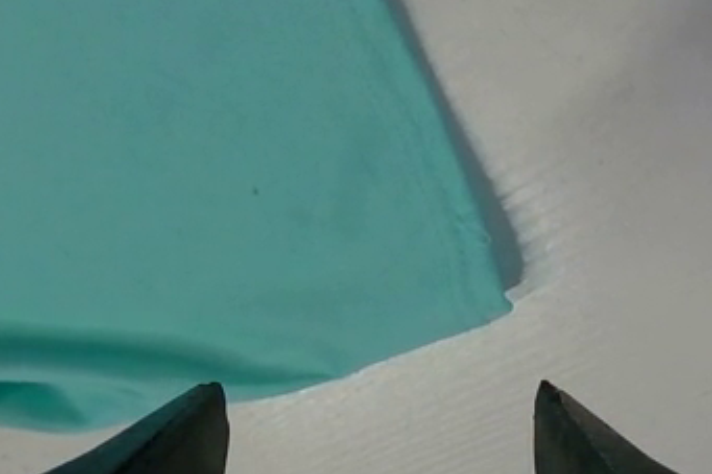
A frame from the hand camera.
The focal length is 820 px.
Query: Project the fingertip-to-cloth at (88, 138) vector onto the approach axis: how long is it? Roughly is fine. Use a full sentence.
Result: Along where the gripper points, the separation between its tips and the cloth at (88, 138) is 13 cm.
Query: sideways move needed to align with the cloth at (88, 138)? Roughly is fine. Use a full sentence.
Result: The left-right offset of the cloth at (88, 138) with respect to the end effector is 10 cm to the left.
